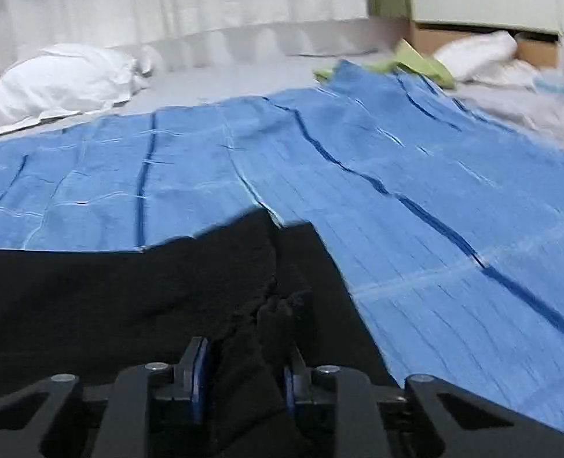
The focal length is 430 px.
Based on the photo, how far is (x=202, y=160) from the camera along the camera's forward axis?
19.10 inches

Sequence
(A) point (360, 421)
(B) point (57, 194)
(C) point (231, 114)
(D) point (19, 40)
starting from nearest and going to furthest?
(A) point (360, 421)
(B) point (57, 194)
(C) point (231, 114)
(D) point (19, 40)

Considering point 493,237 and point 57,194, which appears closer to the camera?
point 493,237

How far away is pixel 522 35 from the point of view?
2.972ft

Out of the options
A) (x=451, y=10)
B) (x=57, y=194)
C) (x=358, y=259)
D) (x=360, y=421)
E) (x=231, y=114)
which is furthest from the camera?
(x=451, y=10)

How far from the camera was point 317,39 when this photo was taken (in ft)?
5.423

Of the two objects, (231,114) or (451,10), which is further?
(451,10)

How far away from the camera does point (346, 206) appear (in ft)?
1.110

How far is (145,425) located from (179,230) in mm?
272

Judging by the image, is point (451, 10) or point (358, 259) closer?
point (358, 259)

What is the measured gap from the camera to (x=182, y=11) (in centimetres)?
145.2

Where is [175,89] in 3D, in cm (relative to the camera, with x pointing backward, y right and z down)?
(-112.7, -28.8, -38.8)

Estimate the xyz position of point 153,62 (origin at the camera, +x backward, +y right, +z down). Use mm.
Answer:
(-1561, -493, -659)

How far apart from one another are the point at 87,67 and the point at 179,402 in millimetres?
1167

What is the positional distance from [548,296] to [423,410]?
0.603 feet

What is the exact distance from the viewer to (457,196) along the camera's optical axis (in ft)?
1.103

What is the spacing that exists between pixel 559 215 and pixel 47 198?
0.492 m

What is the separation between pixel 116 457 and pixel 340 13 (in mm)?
1774

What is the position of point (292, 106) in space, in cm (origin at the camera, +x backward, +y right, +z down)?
(-64.3, 1.7, -18.7)

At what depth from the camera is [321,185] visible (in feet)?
1.267

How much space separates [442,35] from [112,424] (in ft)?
4.912

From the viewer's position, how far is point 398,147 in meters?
0.477

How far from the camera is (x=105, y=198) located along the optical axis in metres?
0.404
